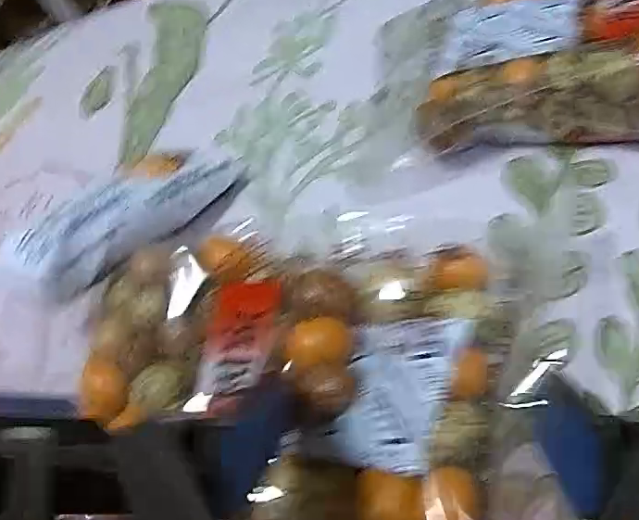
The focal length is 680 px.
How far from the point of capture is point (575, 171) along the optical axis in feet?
0.619

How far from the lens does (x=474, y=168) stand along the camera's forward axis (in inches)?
8.23

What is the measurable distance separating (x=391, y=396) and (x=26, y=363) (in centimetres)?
18.5

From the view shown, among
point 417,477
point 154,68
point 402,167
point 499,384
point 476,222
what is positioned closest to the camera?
point 417,477

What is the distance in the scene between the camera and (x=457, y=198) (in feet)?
0.676

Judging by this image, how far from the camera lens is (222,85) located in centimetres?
31.4

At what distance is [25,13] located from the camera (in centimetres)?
179.0

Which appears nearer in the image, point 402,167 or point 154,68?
point 402,167

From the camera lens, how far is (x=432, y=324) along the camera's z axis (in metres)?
0.155

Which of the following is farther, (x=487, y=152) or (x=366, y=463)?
(x=487, y=152)

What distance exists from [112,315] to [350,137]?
105mm

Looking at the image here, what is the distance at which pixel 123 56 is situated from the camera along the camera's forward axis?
395 mm

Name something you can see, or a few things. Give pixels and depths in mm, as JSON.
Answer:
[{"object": "bag", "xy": [322, 352], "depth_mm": 159}]

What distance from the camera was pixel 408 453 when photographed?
0.143 metres

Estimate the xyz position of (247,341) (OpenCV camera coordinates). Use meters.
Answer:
(-0.019, 0.021, 0.181)

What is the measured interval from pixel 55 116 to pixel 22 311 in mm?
154

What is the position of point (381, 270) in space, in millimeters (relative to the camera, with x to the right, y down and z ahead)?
(16, 3, 175)

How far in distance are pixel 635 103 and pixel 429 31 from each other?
0.108 meters
